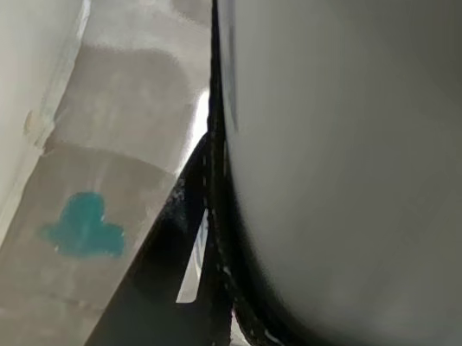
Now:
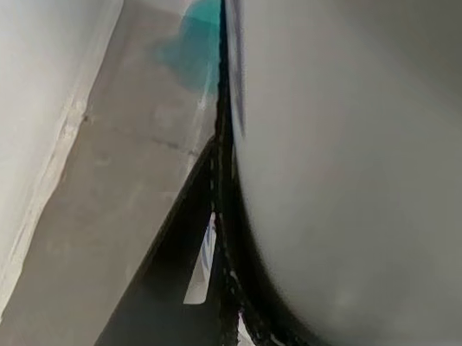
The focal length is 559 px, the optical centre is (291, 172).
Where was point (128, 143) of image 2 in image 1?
[44, 309]
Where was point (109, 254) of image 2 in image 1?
out of view
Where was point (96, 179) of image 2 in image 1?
[19, 335]
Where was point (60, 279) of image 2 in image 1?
out of view
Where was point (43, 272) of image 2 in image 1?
out of view
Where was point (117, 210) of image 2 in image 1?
out of view
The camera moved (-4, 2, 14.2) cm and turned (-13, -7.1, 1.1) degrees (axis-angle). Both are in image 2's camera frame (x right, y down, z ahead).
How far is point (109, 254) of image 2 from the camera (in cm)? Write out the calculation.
Match in image 1: out of view, so can't triangulate
Estimated depth ~ 23.6 cm
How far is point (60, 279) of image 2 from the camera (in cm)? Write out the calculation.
Match in image 1: out of view, so can't triangulate
Estimated depth ~ 23.0 cm
